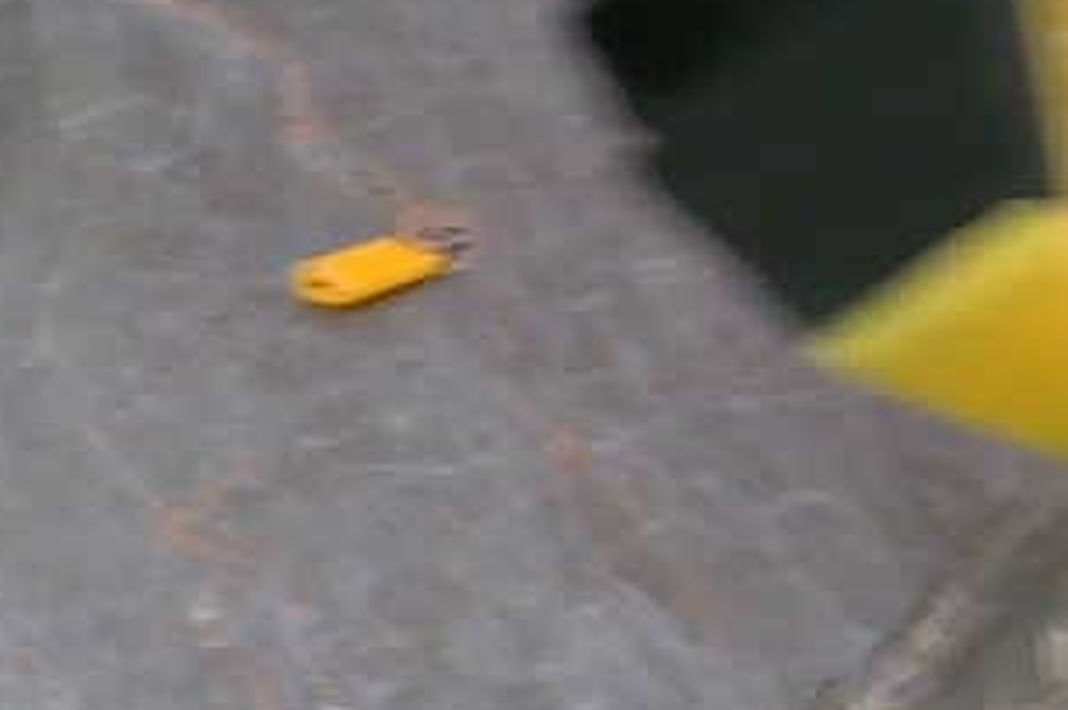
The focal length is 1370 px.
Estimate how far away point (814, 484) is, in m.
0.36
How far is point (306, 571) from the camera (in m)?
0.33
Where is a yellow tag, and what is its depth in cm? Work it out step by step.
Location: (344, 278)
Opposite edges: (297, 293), (434, 251)
Apparent size = √((434 - 297)² + (293 - 251)²) = 143 px
True size ≈ 4.4 cm
Depth = focal length · true size / apparent size = 1370 · 4.4 / 143 = 42.2 cm
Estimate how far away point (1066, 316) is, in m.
0.14
